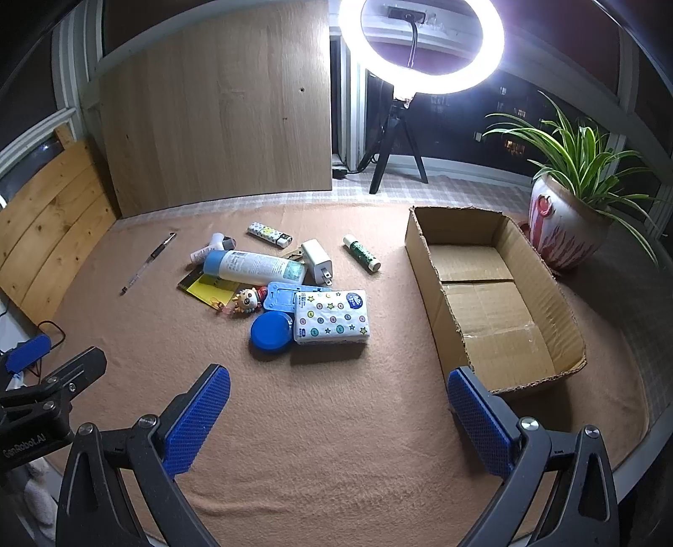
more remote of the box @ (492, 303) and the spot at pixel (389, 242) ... spot at pixel (389, 242)
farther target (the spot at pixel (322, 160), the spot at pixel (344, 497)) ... spot at pixel (322, 160)
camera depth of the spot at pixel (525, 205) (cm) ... 49.2
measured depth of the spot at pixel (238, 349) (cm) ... 27.2
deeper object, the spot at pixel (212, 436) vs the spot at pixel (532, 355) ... spot at pixel (532, 355)
